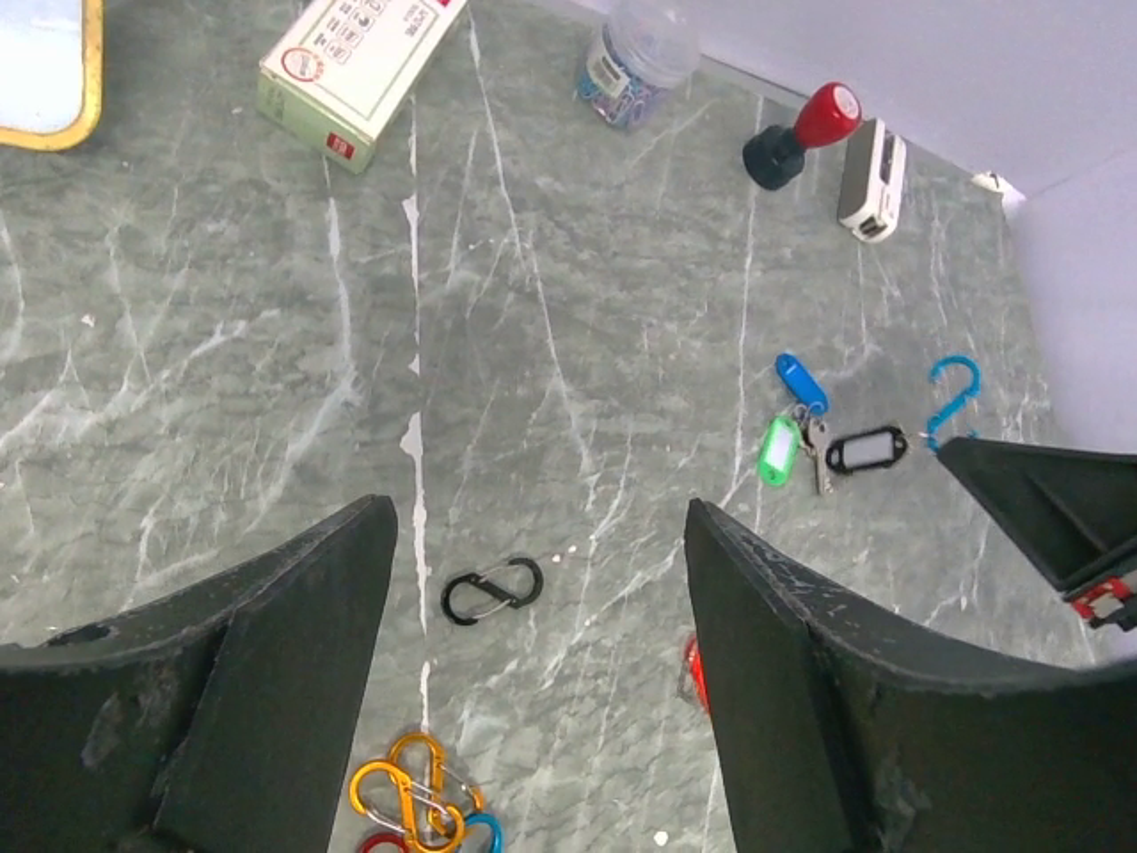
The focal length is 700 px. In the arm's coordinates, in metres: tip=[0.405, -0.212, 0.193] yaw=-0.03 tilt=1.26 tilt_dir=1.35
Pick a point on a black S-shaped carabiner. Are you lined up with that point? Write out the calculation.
Black S-shaped carabiner: at (492, 590)
Where the gripper would land if it went straight down: (362, 594)
Offset right in the image ≈ 0.059 m
Offset up in the image ≈ 0.005 m
Image right, in the arm's axes = (cos(yaw), sin(yaw)) = (cos(-0.03), sin(-0.03)) = (1.000, -0.030)
Image up, in the arm's axes = (-sin(yaw), cos(yaw)) = (0.030, 1.000)
Move = offset right · image right + offset up · image up = 0.059 · (1.000, -0.030) + 0.005 · (0.030, 1.000) = (0.059, 0.003) m
Target = tip + move = (0.405, -0.212) + (0.059, 0.003) = (0.464, -0.209) m
Distance to move = √(0.059² + 0.003²) = 0.059 m
Lined up (within 0.02 m)? 0.059 ≥ 0.02, so no
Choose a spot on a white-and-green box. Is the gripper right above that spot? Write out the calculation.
White-and-green box: at (361, 68)
Where the gripper would land if it went straight down: (362, 594)
Offset right in the image ≈ -0.036 m
Offset up in the image ≈ 0.231 m
Image right, in the arm's axes = (cos(yaw), sin(yaw)) = (cos(-0.03), sin(-0.03)) = (1.000, -0.030)
Image up, in the arm's axes = (-sin(yaw), cos(yaw)) = (0.030, 1.000)
Move = offset right · image right + offset up · image up = -0.036 · (1.000, -0.030) + 0.231 · (0.030, 1.000) = (-0.029, 0.232) m
Target = tip + move = (0.405, -0.212) + (-0.029, 0.232) = (0.376, 0.020) m
Distance to move = √((-0.029)² + 0.232²) = 0.234 m
Lined up (within 0.02 m)? 0.234 ≥ 0.02, so no
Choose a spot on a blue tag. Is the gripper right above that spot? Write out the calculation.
Blue tag: at (800, 381)
Where the gripper would land if it went straight down: (362, 594)
Offset right in the image ≈ 0.271 m
Offset up in the image ≈ 0.152 m
Image right, in the arm's axes = (cos(yaw), sin(yaw)) = (cos(-0.03), sin(-0.03)) = (1.000, -0.030)
Image up, in the arm's axes = (-sin(yaw), cos(yaw)) = (0.030, 1.000)
Move = offset right · image right + offset up · image up = 0.271 · (1.000, -0.030) + 0.152 · (0.030, 1.000) = (0.276, 0.144) m
Target = tip + move = (0.405, -0.212) + (0.276, 0.144) = (0.681, -0.068) m
Distance to move = √(0.276² + 0.144²) = 0.311 m
Lined up (within 0.02 m)? 0.311 ≥ 0.02, so no
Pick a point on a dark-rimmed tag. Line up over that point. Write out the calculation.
Dark-rimmed tag: at (866, 450)
Where the gripper would land if it went straight down: (362, 594)
Offset right in the image ≈ 0.318 m
Offset up in the image ≈ 0.110 m
Image right, in the arm's axes = (cos(yaw), sin(yaw)) = (cos(-0.03), sin(-0.03)) = (1.000, -0.030)
Image up, in the arm's axes = (-sin(yaw), cos(yaw)) = (0.030, 1.000)
Move = offset right · image right + offset up · image up = 0.318 · (1.000, -0.030) + 0.110 · (0.030, 1.000) = (0.321, 0.100) m
Target = tip + move = (0.405, -0.212) + (0.321, 0.100) = (0.726, -0.112) m
Distance to move = √(0.321² + 0.100²) = 0.336 m
Lined up before moving (within 0.02 m)? 0.336 ≥ 0.02, so no
